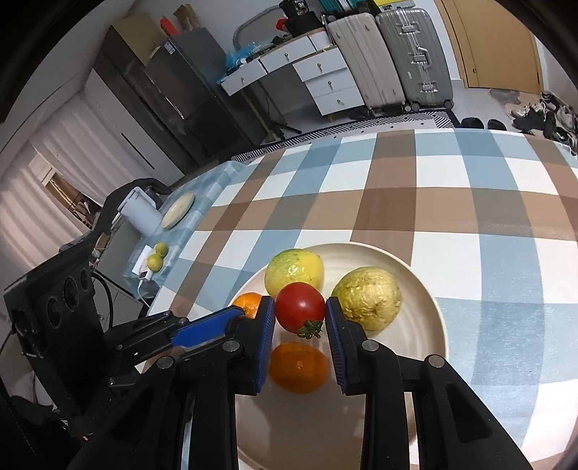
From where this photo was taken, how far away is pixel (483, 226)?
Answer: 0.155 m
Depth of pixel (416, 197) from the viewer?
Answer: 0.213 m
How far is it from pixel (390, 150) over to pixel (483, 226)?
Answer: 0.181 m
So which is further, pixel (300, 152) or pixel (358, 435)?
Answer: Pixel (300, 152)
